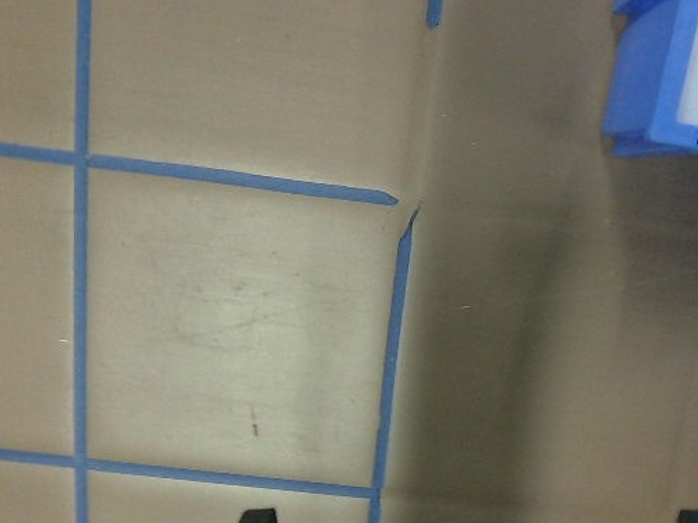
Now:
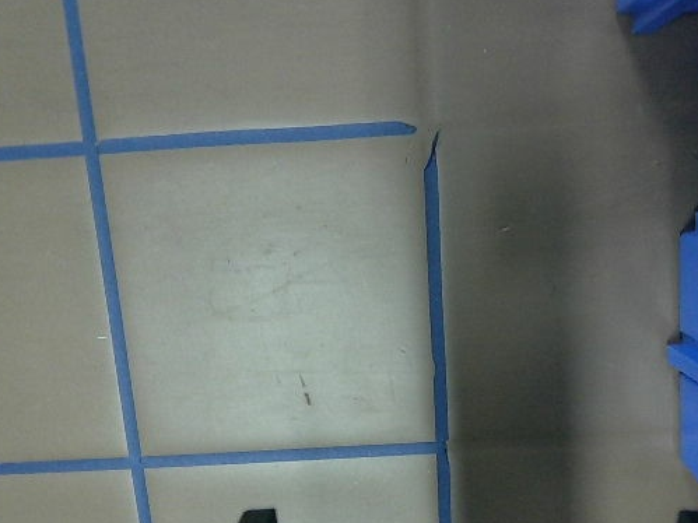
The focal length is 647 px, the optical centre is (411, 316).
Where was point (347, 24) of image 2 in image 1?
[351, 92]
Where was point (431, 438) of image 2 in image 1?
[367, 484]
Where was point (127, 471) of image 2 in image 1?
[70, 470]
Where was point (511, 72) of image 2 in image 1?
[496, 165]
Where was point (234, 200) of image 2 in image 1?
[214, 235]
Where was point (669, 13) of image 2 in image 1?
[648, 149]
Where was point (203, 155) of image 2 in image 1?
[191, 188]
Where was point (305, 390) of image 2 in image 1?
[254, 422]
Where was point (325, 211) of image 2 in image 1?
[300, 261]
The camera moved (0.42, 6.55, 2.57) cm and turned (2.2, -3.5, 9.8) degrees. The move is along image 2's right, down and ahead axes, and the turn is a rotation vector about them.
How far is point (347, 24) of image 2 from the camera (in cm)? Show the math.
Same point in image 1: (351, 92)
Lens distortion: small
Corrected for the turn = (351, 92) rotated by (-2.2, 3.5, -9.8) degrees = (357, 130)
Disparity in y = 130 − 24 = 106 px
Pixels from centre = 130 − 316 = -186 px
Depth = (focal length × move down − pixels from centre × move ahead) / disparity = (647 × 6.55 − (-186) × 2.57) / 106 = (4237.85 − (-478.02)) / 106 = 4715.87 / 106 = 44.5 cm
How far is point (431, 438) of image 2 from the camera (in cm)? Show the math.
Same point in image 1: (367, 484)
Lens distortion: small
Corrected for the turn = (367, 484) rotated by (-2.2, 3.5, -9.8) degrees = (438, 512)
Disparity in y = 512 − 438 = 74 px
Pixels from centre = 512 − 316 = 196 px
Depth = (focal length × move down − pixels from centre × move ahead) / disparity = (647 × 6.55 − 196 × 2.57) / 74 = (4237.85 − 503.72) / 74 = 3734.13 / 74 = 50.5 cm
